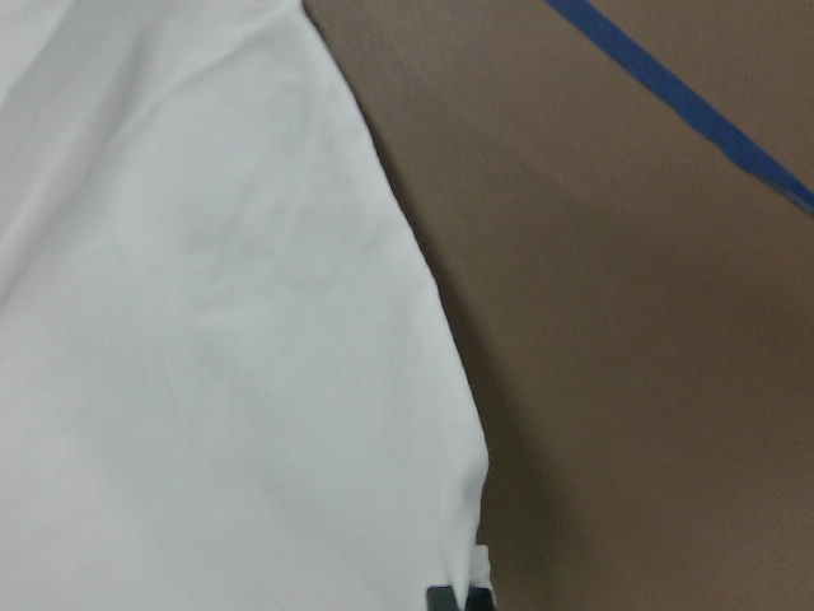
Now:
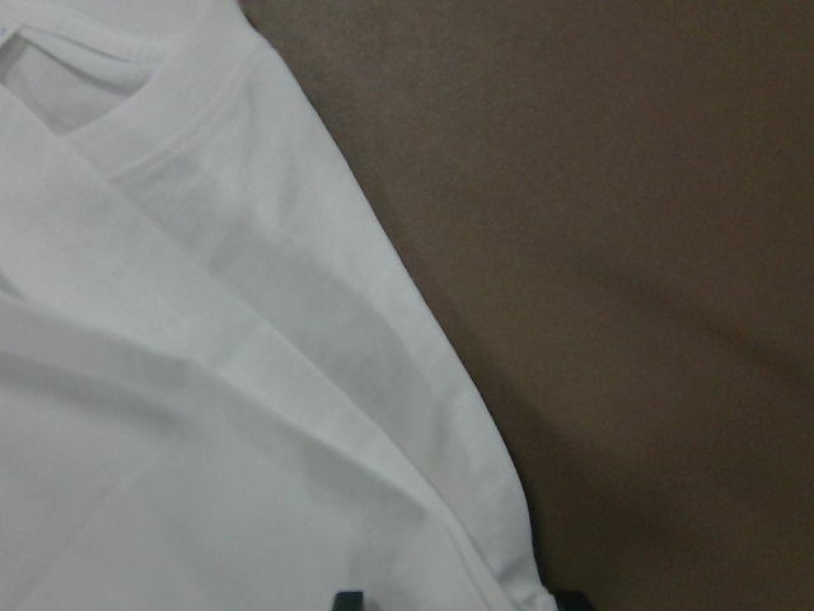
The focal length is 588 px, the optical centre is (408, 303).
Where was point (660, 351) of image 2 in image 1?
out of view
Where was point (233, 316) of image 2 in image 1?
out of view
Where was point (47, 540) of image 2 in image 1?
out of view
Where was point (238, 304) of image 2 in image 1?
out of view
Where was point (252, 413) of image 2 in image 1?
out of view
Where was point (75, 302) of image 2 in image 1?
out of view
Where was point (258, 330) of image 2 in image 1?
out of view
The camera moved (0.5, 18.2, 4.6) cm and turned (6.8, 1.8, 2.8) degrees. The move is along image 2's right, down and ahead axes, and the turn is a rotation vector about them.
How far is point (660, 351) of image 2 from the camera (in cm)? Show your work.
Same point in image 1: out of view, so can't triangulate
Depth by eye: about 15.2 cm
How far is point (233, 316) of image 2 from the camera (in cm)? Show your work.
Same point in image 1: out of view, so can't triangulate
Depth by eye: about 17.8 cm
